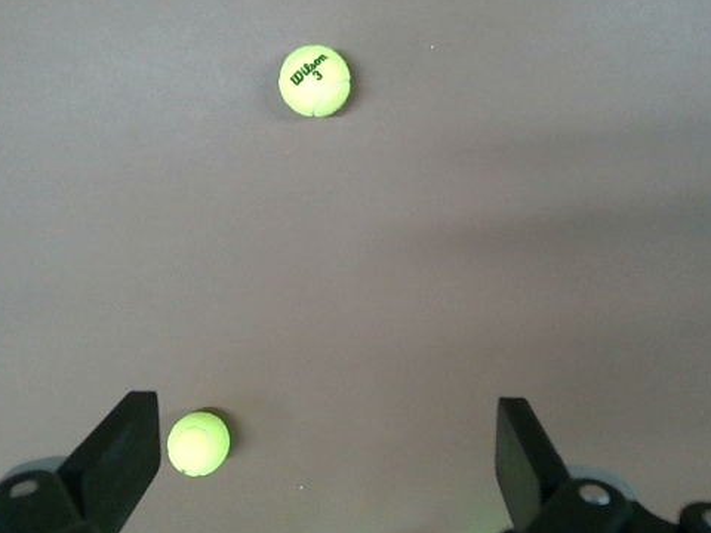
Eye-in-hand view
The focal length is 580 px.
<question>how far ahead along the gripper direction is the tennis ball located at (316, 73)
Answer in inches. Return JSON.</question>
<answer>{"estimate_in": 15.1}</answer>
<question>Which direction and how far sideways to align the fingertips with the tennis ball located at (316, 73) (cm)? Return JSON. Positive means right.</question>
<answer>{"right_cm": -3.5}</answer>
